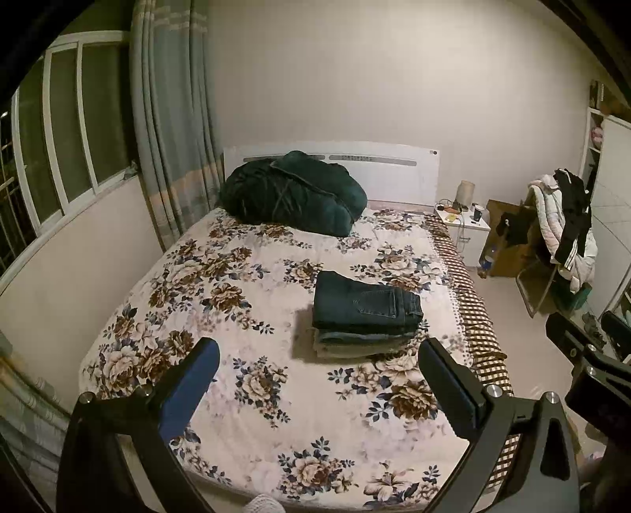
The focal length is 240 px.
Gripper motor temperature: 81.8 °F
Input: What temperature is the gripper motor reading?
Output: 81.8 °F
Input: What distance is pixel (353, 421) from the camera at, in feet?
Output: 1.9 ft.
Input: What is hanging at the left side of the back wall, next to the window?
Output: It is a long grey-blue curtain with pale stripes.
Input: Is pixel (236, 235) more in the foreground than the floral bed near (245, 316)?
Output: Nope.
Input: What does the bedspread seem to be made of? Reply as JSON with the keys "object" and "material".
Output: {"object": "bedspread", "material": "fabric"}
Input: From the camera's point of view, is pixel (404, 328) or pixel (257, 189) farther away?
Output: Pixel (257, 189).
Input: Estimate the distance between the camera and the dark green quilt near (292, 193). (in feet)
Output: 4.6 ft.
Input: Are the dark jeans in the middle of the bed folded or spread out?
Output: They are folded and stacked on top of other clothes.
